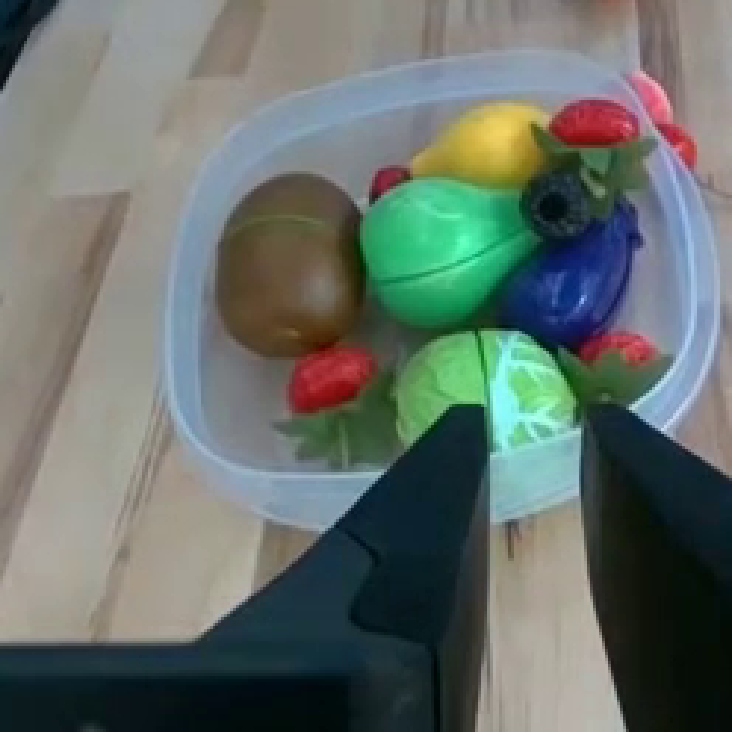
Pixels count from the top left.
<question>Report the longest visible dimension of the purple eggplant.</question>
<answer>~45 mm</answer>
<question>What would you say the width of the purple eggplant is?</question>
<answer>~29 mm</answer>
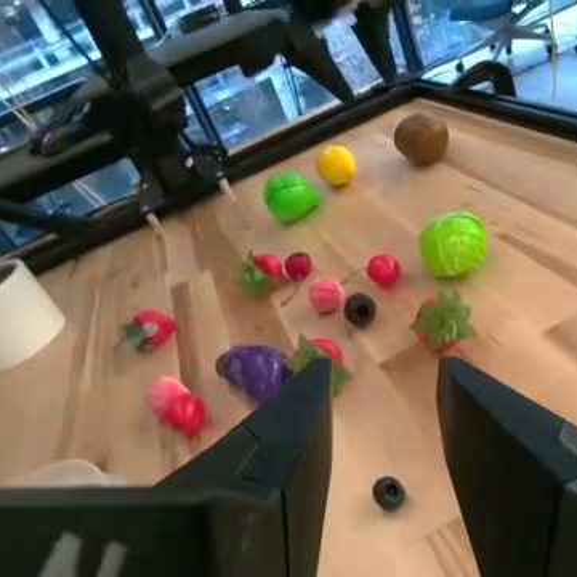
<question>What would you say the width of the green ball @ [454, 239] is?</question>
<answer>~45 mm</answer>
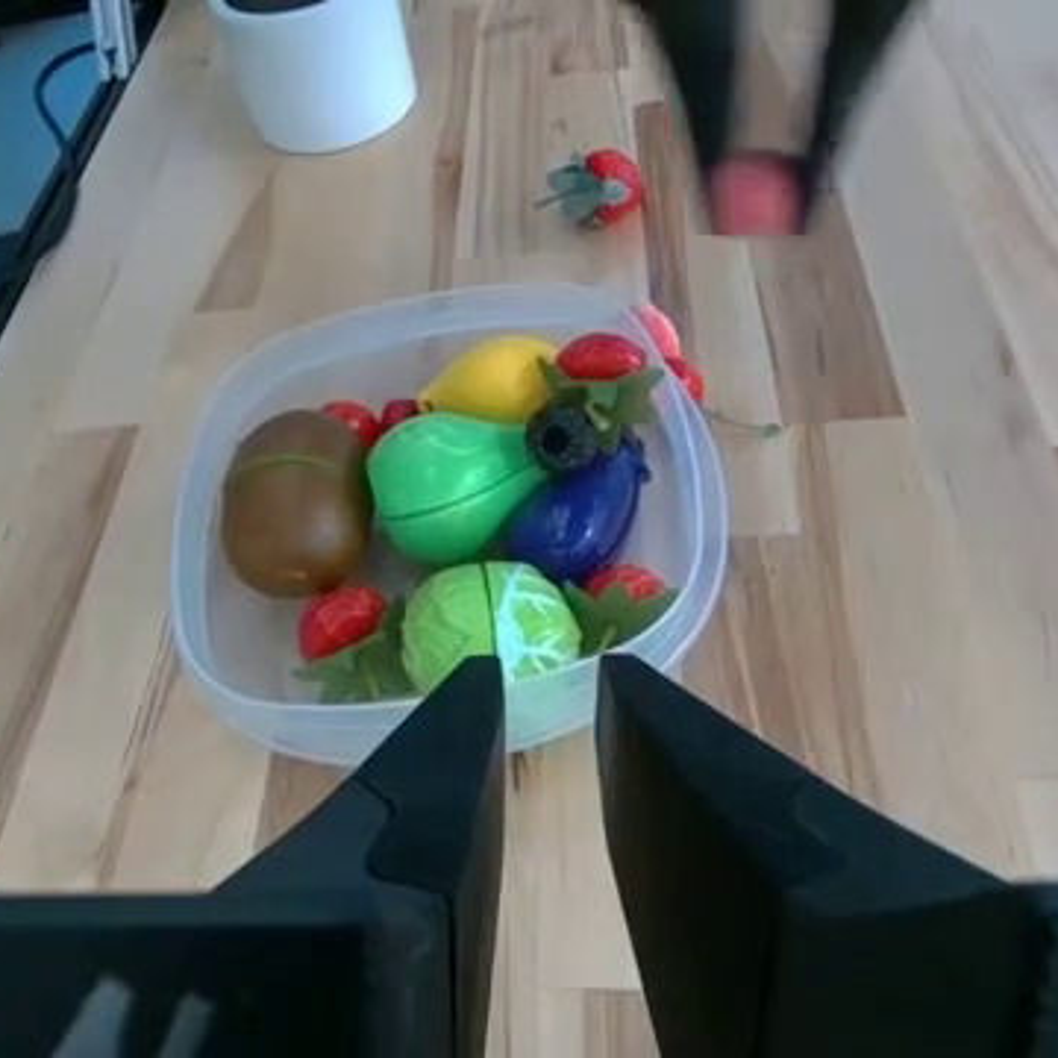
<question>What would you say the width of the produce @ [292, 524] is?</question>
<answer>~48 mm</answer>
